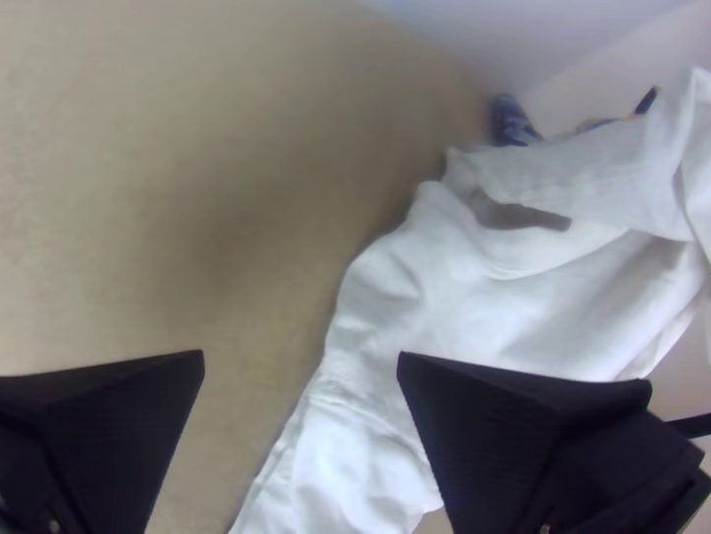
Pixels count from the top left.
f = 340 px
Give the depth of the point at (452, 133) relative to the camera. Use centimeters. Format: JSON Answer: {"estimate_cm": 35.6}
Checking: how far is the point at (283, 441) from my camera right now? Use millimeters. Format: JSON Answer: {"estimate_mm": 140}
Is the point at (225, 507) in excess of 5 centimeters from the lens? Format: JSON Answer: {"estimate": true}
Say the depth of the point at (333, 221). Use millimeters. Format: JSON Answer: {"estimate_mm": 196}
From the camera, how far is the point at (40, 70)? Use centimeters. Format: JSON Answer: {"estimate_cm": 9.7}
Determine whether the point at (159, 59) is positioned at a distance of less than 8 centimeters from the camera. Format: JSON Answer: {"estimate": false}
